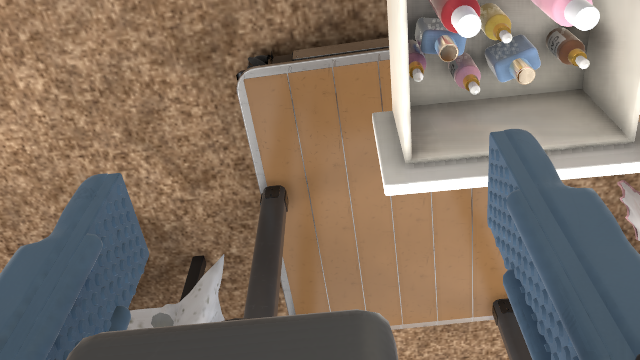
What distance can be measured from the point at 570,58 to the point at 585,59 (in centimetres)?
2.3

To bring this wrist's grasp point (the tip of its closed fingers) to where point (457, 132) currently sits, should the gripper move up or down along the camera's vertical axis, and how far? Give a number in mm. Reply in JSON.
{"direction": "up", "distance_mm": 64}

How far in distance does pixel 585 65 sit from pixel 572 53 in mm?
28

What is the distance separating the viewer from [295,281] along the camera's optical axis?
56.90 inches

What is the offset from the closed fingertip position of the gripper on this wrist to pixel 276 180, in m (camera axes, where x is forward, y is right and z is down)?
(1.134, -0.093, -0.003)

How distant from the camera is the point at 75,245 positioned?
12.7 centimetres

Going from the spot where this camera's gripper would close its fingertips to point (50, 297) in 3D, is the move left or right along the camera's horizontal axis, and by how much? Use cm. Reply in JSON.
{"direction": "left", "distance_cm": 4.9}

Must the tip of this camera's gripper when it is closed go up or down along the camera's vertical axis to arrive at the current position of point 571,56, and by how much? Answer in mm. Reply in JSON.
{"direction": "up", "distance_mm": 152}

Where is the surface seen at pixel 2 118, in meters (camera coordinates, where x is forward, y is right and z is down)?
(1.370, -0.740, -0.143)

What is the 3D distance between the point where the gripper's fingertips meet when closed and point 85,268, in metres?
0.060

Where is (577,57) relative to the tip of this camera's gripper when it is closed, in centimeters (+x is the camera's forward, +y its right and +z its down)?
(53.6, 30.7, -14.9)

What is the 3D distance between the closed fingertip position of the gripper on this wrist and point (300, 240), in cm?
122.9

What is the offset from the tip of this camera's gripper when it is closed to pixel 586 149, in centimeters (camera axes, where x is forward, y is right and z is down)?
(52.3, 31.2, -4.0)

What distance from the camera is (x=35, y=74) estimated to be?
1.313 m

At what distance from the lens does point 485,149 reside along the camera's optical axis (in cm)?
69.1

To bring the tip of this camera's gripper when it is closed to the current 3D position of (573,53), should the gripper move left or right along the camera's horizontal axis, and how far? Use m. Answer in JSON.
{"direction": "right", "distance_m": 0.304}

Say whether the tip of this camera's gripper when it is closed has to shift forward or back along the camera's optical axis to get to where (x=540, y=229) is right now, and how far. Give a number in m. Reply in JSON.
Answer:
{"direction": "back", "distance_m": 0.046}

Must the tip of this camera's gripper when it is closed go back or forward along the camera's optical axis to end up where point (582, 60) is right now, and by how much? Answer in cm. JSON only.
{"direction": "forward", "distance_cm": 52.4}

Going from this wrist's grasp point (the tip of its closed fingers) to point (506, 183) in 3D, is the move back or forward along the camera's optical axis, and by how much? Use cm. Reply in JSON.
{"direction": "back", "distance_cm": 2.3}
